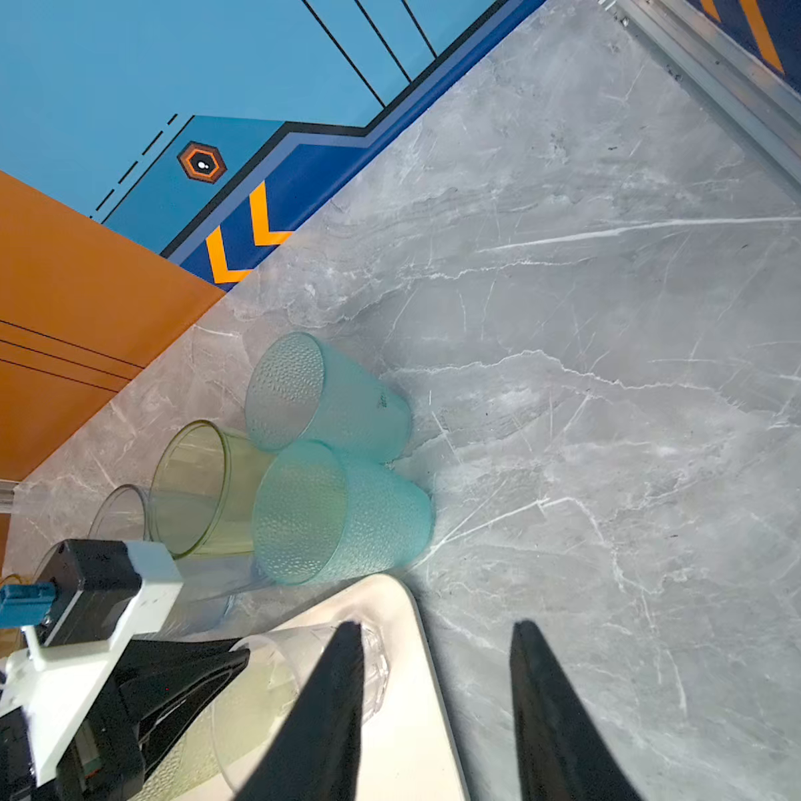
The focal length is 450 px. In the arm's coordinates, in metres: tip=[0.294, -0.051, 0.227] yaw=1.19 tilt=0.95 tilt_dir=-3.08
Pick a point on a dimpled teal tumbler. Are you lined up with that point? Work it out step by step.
Dimpled teal tumbler: at (340, 515)
Going straight down, the gripper lands at: (625, 593)
Error right in the picture ≈ -0.125 m
Error up in the picture ≈ 0.040 m
Picture right, in the arm's axes = (cos(yaw), sin(yaw)) = (cos(1.19), sin(1.19)) = (0.372, 0.928)
Picture up, in the arm's axes = (-sin(yaw), cos(yaw)) = (-0.928, 0.372)
Move = error right × picture right + error up × picture up = -0.125 × (0.372, 0.928) + 0.040 × (-0.928, 0.372) = (-0.084, -0.101) m
New position = tip + move = (0.294, -0.051) + (-0.084, -0.101) = (0.210, -0.152) m
Length of the move = √((-0.084)² + (-0.101)²) = 0.131 m
Lined up (within 0.02 m)? 0.131 ≥ 0.02, so no
